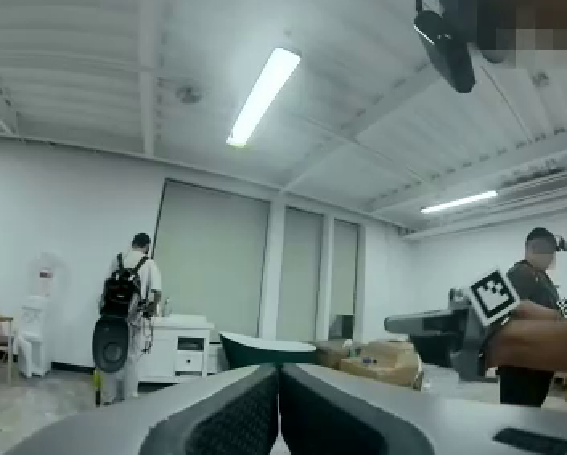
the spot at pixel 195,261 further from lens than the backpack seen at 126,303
yes
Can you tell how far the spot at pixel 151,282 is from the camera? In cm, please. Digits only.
200.3
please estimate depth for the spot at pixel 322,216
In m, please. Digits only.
4.282
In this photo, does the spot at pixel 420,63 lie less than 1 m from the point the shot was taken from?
no
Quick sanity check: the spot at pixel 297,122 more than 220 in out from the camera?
no
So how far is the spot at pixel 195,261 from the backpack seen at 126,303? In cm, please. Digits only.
142.7
